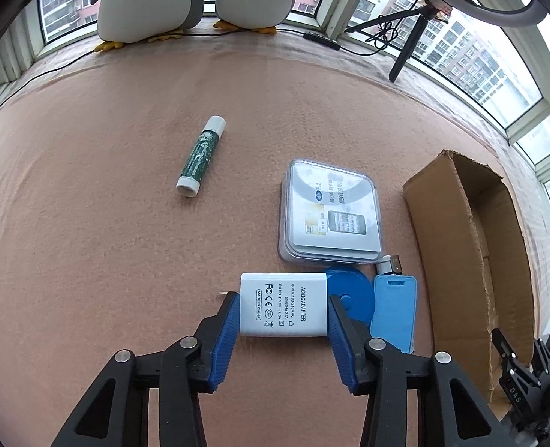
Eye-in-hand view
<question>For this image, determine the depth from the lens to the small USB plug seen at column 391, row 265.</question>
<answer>16cm</answer>
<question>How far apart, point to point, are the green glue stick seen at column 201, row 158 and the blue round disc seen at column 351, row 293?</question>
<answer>14cm</answer>
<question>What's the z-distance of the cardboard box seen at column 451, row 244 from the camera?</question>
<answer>14cm</answer>
